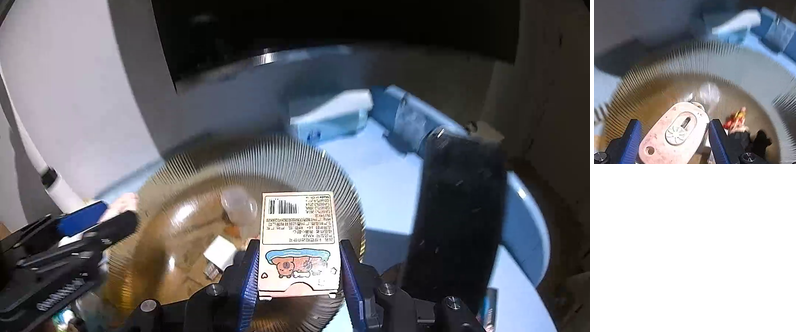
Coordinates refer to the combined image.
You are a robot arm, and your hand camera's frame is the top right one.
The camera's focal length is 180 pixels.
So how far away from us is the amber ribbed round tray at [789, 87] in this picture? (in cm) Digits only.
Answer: 24.8
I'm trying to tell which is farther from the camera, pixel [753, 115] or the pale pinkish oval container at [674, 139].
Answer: pixel [753, 115]
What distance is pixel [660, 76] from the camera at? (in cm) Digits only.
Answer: 25.2
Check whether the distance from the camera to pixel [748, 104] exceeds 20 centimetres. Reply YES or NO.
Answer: YES
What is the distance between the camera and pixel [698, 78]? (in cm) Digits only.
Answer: 29.2
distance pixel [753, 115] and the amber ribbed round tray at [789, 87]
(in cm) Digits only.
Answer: 7.4
